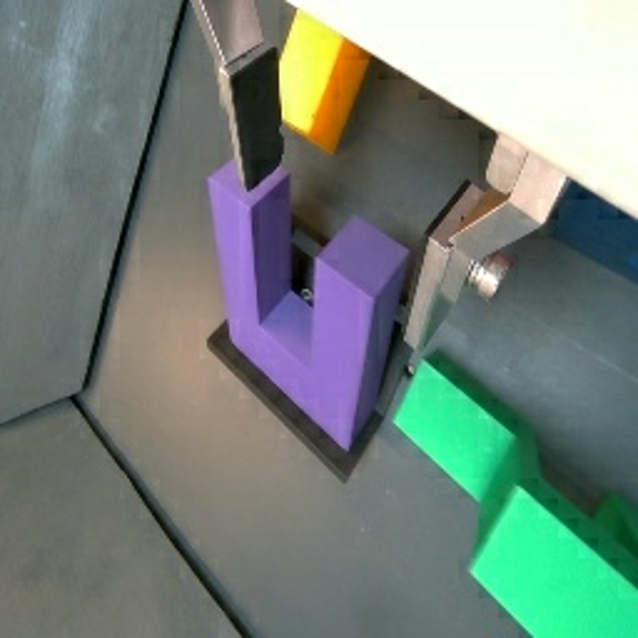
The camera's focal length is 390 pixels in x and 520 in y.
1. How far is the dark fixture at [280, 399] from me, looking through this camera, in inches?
9.8 inches or so.
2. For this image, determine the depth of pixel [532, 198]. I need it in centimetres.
About 9.8 centimetres from the camera.
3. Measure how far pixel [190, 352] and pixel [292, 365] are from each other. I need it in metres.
Straight line: 0.137 metres.
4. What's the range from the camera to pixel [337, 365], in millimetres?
Close to 195 millimetres.
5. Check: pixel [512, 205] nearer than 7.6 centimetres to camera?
no
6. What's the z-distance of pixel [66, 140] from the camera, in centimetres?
Depth: 32.6 centimetres.
